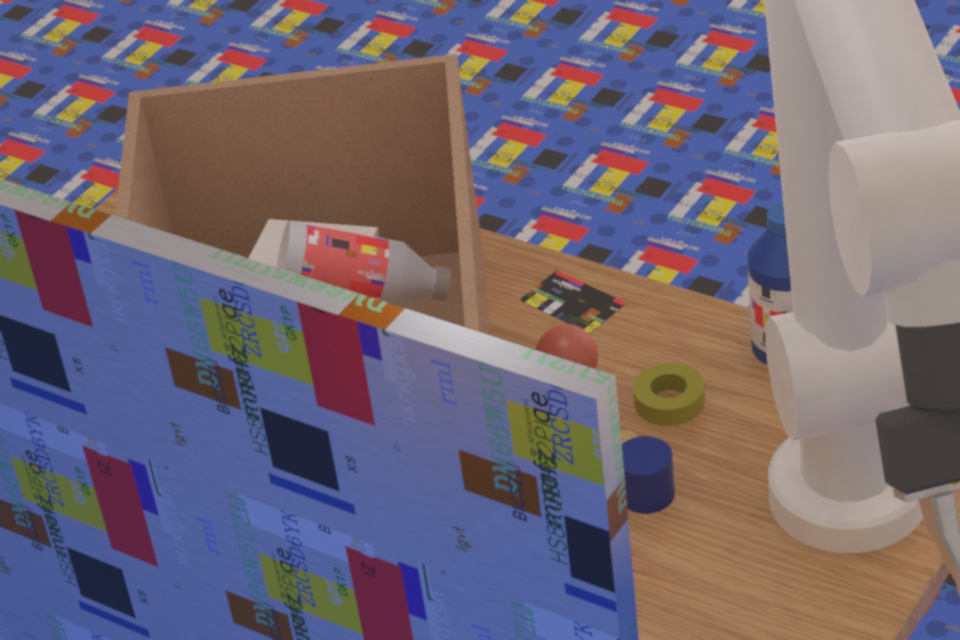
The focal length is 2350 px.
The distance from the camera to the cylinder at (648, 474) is 1.9m.
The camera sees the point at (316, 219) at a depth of 2.2m.
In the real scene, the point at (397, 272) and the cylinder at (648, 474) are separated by 0.3m, point to point.
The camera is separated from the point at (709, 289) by 3.4m.
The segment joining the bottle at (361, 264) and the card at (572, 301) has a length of 0.2m.
